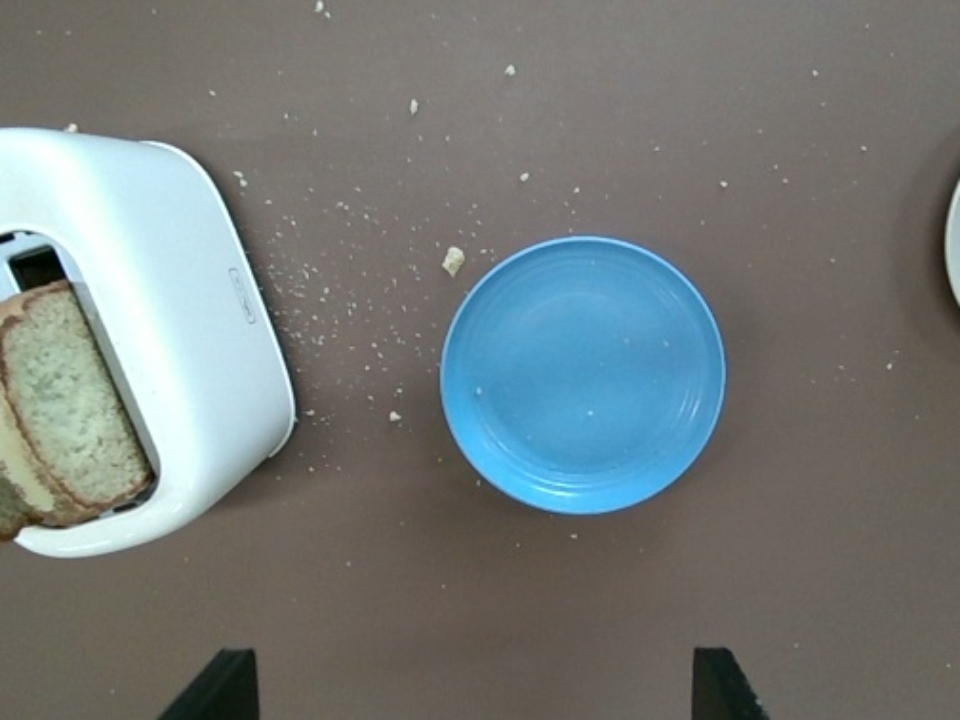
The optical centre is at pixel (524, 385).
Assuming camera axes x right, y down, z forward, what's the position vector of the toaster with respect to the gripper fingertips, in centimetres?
(-23.4, -14.6, 18.8)

